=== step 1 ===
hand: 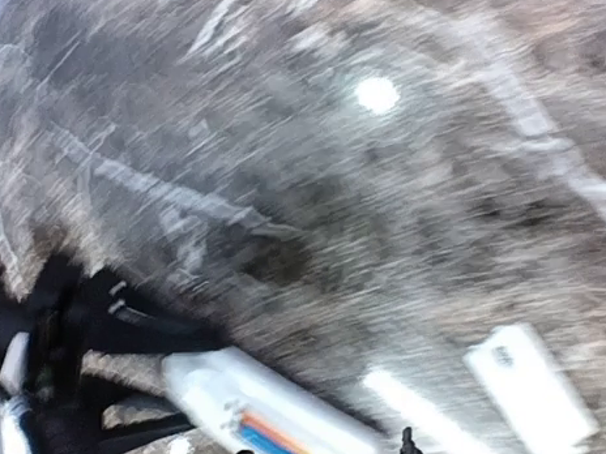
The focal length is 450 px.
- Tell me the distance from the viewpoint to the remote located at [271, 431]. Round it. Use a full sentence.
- Measured from the camera, the remote located at [271, 431] is 20 cm away.
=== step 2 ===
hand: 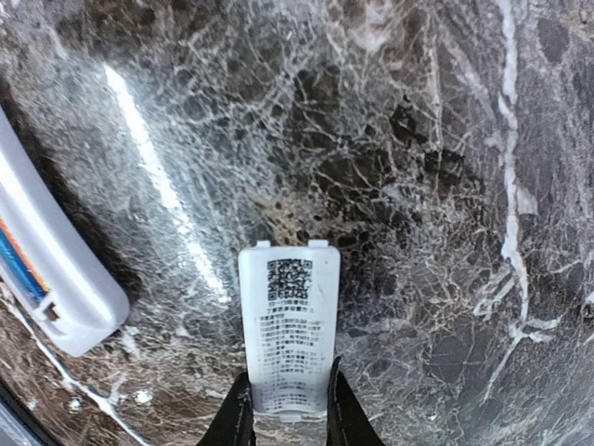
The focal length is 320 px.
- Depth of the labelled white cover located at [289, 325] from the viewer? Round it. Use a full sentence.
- The z-distance from the camera to the labelled white cover located at [289, 325] is 8 cm.
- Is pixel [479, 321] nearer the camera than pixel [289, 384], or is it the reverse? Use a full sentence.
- Between pixel [479, 321] and pixel [289, 384], the one more in the foreground is pixel [289, 384].
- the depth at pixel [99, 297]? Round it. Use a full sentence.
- Pixel [99, 297] appears at a camera distance of 10 cm.
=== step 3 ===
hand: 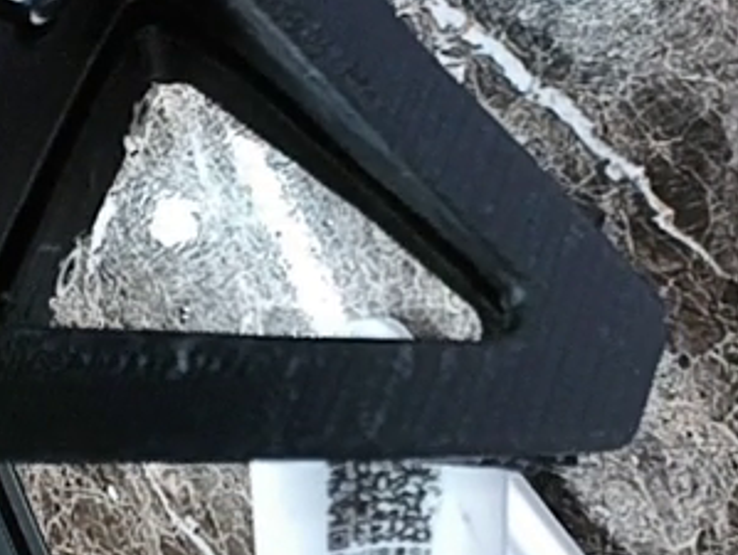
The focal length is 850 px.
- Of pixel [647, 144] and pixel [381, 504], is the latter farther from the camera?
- No
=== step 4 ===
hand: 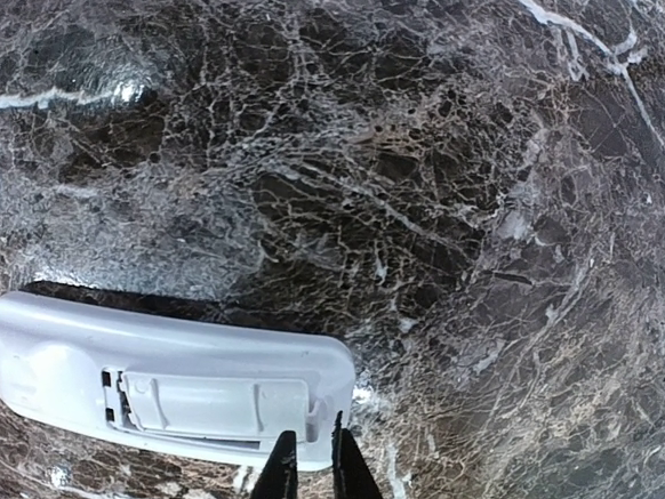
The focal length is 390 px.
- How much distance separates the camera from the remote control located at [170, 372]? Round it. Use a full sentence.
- The distance between the lens and the remote control located at [170, 372] is 10 cm.
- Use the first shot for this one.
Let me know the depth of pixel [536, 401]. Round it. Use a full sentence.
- The image puts pixel [536, 401] at a depth of 16 cm.
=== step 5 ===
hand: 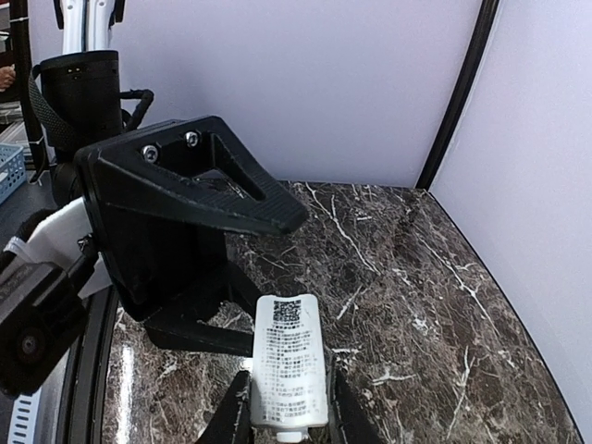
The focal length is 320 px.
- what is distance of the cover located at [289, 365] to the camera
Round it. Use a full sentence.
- The cover located at [289, 365] is at a depth of 10 cm.
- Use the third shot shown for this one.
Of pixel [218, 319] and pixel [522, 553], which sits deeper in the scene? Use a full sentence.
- Given pixel [218, 319] and pixel [522, 553], the farther one from the lens is pixel [218, 319].
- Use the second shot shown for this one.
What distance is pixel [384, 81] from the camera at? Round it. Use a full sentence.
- In camera coordinates, pixel [384, 81] has a depth of 8 cm.
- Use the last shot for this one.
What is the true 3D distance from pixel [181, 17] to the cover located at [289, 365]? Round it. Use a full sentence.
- The estimated distance from the cover located at [289, 365] to pixel [181, 17] is 62 cm.
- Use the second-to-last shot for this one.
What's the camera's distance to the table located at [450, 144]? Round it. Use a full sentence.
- Along the camera's viewing axis, the table located at [450, 144] is 12 cm out.
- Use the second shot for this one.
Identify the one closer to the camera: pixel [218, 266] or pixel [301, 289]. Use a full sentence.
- Of pixel [218, 266] and pixel [301, 289], the one in front from the camera's view is pixel [301, 289].
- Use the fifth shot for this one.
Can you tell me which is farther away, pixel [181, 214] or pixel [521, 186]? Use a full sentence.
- Between pixel [521, 186] and pixel [181, 214], the one that lies farther from the camera is pixel [521, 186].
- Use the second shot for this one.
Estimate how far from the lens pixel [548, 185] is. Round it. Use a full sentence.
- Along the camera's viewing axis, pixel [548, 185] is 9 cm out.
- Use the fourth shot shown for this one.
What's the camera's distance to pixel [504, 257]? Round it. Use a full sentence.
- Pixel [504, 257] sits 13 cm from the camera.
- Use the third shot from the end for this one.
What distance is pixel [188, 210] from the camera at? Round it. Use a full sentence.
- The distance from the camera to pixel [188, 210] is 26 cm.
